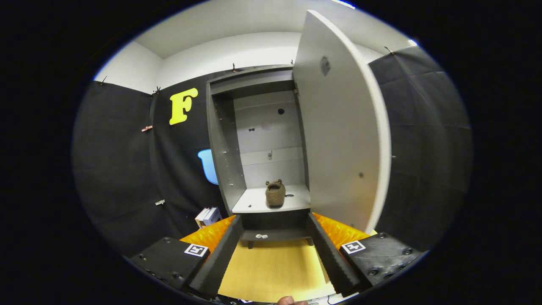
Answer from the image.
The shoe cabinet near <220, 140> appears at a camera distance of 55.3cm.
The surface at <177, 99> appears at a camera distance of 84.0cm.
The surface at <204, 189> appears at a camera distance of 92.2cm.
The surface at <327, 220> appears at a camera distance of 11.9cm.
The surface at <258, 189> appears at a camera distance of 77.2cm.
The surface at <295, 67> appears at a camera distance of 40.5cm.
